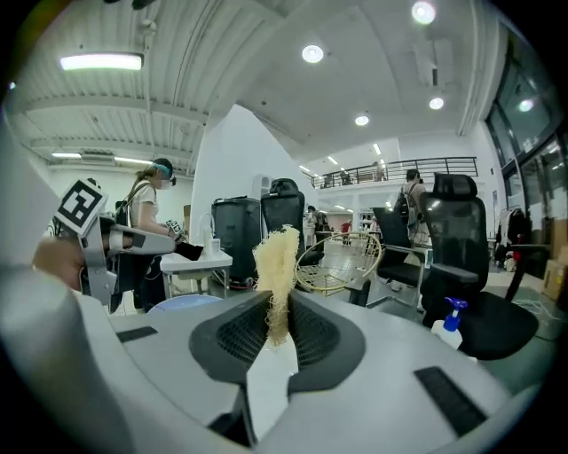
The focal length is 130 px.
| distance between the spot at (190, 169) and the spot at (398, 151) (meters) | 7.82 |
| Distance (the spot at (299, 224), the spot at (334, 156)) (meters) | 6.57 |
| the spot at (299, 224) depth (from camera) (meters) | 1.10 |
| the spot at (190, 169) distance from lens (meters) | 3.62 |
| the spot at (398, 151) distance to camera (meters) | 4.07 |
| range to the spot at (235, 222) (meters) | 1.45 |
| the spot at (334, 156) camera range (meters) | 6.09 |
